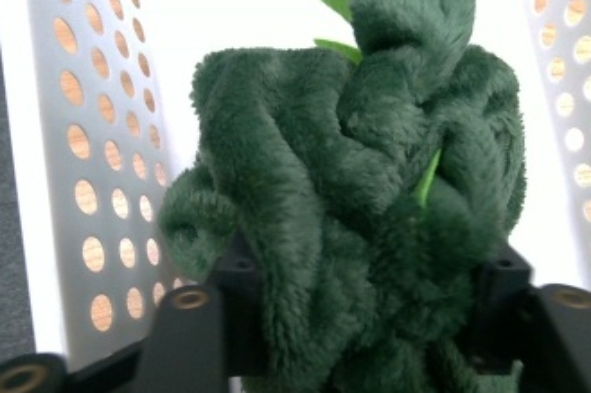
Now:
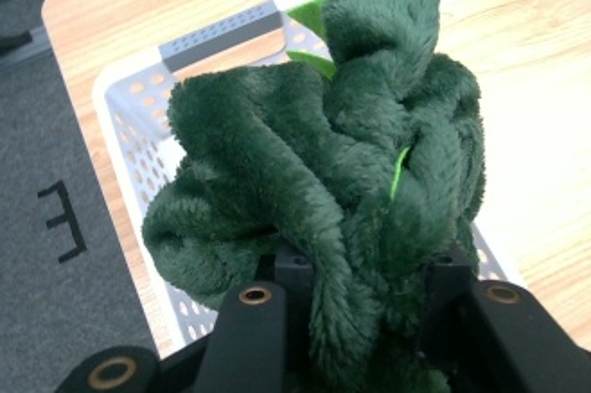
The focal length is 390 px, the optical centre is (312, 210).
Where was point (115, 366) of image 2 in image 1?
on the gripper
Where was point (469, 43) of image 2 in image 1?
out of view
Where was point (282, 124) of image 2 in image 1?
moved
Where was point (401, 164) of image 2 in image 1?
moved
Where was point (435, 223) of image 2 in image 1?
moved
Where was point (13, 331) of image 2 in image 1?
out of view
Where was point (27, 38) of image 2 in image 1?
out of view
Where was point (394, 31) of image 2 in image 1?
moved
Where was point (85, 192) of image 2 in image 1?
hidden
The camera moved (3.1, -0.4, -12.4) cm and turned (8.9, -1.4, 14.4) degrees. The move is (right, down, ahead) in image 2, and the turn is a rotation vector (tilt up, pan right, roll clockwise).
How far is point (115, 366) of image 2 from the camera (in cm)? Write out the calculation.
Same point in image 1: it moves with the camera, so can't triangulate
Depth by eye ≈ 5.9 cm
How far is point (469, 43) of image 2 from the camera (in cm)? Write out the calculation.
Same point in image 1: out of view, so can't triangulate
Depth by eye ≈ 31.5 cm
